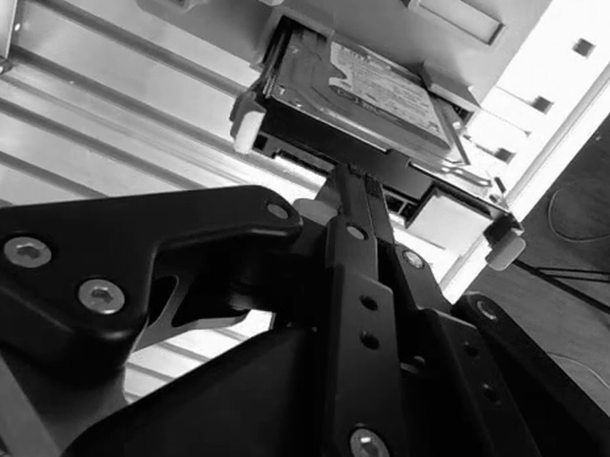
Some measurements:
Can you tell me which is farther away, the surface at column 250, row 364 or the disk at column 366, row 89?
The disk at column 366, row 89.
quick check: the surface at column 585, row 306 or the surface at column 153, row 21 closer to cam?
The surface at column 153, row 21.
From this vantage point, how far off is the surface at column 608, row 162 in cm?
Approximately 122.6 cm.
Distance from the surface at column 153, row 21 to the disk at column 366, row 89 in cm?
Approximately 16.0 cm.
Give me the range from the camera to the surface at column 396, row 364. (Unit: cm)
Approximately 8.2 cm.
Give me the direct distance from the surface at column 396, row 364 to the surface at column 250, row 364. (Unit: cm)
Approximately 2.3 cm.
